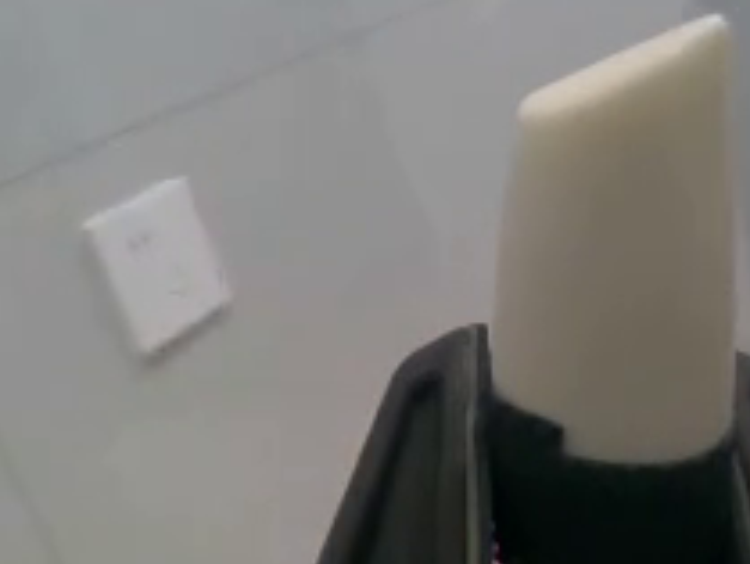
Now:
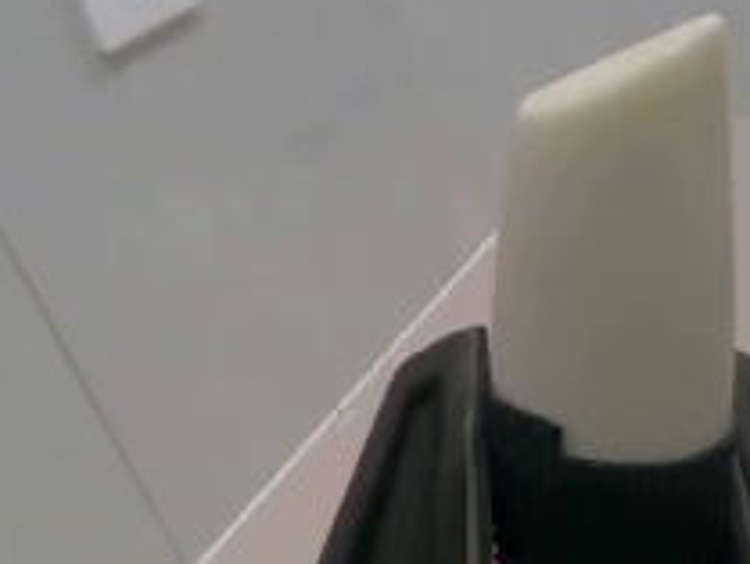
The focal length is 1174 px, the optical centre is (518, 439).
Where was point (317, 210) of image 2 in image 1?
[325, 474]
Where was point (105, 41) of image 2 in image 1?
[144, 343]
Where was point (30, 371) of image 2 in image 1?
out of view
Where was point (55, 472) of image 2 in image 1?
out of view
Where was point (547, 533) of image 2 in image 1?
on the gripper
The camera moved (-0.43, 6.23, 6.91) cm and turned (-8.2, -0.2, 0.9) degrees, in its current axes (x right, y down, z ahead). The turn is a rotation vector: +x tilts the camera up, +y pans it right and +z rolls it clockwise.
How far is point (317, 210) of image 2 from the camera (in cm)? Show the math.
In image 1: (325, 474)
Lens distortion: small
With the camera's turn undone = (325, 474) rotated by (8.2, 0.2, -0.9) degrees = (327, 308)
Parallax in y = 308 - 210 = 98 px
Pixels from centre = 308 - 439 = -131 px
Depth = (focal length * move down - pixels from centre * move ahead) / parallax = (1174 * 6.23 - (-131) * 6.91) / 98 = (7314.02 - (-905.21)) / 98 = 8219.23 / 98 = 83.9 cm
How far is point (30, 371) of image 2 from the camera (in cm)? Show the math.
In image 1: out of view, so can't triangulate
Depth by eye: about 62.3 cm
